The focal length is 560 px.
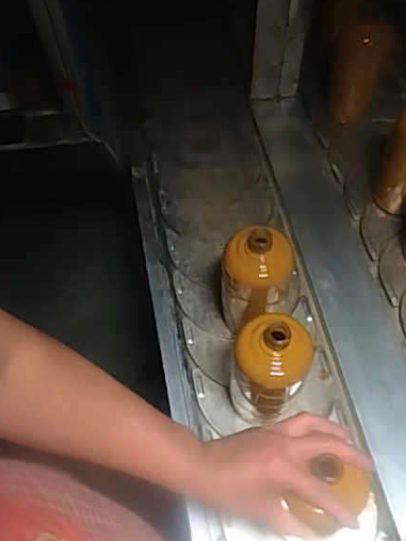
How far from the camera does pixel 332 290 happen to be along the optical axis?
0.768 metres

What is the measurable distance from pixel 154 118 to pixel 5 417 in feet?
2.207

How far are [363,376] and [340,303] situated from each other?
109 millimetres

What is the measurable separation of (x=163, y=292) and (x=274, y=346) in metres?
0.263

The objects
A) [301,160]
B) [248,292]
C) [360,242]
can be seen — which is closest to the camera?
[248,292]

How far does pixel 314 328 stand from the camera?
29.65 inches

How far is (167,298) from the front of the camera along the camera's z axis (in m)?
0.778

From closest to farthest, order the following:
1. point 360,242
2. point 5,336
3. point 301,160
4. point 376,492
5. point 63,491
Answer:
point 5,336 → point 63,491 → point 376,492 → point 360,242 → point 301,160

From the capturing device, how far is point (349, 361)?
699 millimetres

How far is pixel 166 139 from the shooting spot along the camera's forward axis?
97.9 cm

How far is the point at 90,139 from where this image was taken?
0.967 metres

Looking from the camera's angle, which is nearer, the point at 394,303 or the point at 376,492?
the point at 376,492

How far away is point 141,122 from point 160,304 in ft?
1.242

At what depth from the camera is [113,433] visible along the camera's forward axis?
459 mm

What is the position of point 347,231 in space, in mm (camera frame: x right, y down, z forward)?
(214, -58, 832)

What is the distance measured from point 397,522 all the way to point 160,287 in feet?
1.336

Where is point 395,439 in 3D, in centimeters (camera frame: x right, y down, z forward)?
(22.4, 19.7, 65.0)

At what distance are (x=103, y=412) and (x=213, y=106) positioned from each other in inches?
25.83

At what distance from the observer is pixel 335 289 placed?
76.8 cm

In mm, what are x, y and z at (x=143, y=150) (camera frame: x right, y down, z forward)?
(-99, -200, 932)

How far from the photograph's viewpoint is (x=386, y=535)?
2.003 ft

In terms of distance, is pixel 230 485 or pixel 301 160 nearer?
pixel 230 485

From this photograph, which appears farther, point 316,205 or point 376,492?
point 316,205
